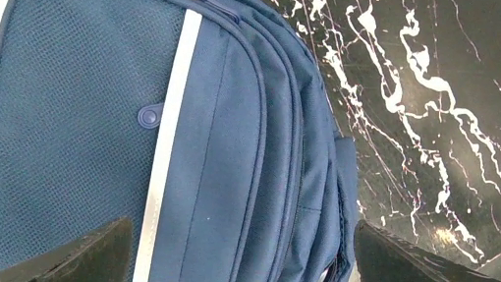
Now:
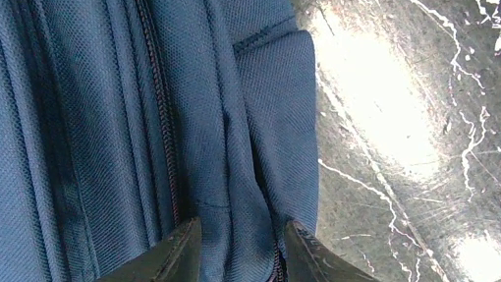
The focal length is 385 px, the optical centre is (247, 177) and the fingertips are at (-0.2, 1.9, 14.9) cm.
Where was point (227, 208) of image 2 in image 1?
[320, 210]
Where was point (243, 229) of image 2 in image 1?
[326, 223]
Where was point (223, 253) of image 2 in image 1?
[311, 240]
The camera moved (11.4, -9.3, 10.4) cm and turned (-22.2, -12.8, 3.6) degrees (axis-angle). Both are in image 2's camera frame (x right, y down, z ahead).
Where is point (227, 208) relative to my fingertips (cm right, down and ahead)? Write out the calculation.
In image 1: (320, 210)
Lens distortion: small
Without the rotation = (320, 210) rotated by (22.2, 12.8, -3.6) degrees = (419, 45)
Shift in x = 419 - 227 = 192 px
Pixels from centre = 419 - 247 = 172 px
Depth = (focal length * move right - pixels from centre * move ahead) / shift = (385 * 11.4 - 172 * 10.4) / 192 = (4389 - 1788.8) / 192 = 2600.2 / 192 = 13.5 cm
Right of the camera = (x - centre x) * depth / focal length = (227 - 247) * 13.5 / 385 = -0.7 cm
Down from the camera = (y - centre y) * depth / focal length = (208 - 177) * 13.5 / 385 = 1.1 cm
From the fingertips = (right, down, depth) - fingertips = (-0.7, 1.1, 13.5) - (-0.2, 1.9, 14.9) = (-0.5, -0.8, -1.4) cm
Is that point where the fingertips would close? maybe
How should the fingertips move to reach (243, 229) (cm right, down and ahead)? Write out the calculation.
In image 1: (326, 223)
Lens distortion: small
Without the rotation = (326, 223) rotated by (22.2, 12.8, -3.6) degrees = (425, 59)
Shift in x = 425 - 243 = 182 px
Pixels from centre = 425 - 247 = 178 px
Depth = (focal length * move right - pixels from centre * move ahead) / shift = (385 * 11.4 - 178 * 10.4) / 182 = (4389 - 1851.2) / 182 = 2537.8 / 182 = 13.9 cm
Right of the camera = (x - centre x) * depth / focal length = (243 - 247) * 13.9 / 385 = -0.1 cm
Down from the camera = (y - centre y) * depth / focal length = (229 - 177) * 13.9 / 385 = 1.9 cm
From the fingertips = (right, down, depth) - fingertips = (-0.1, 1.9, 13.9) - (-0.2, 1.9, 14.9) = (0.1, 0.0, -1.0) cm
Is that point where the fingertips would close? yes
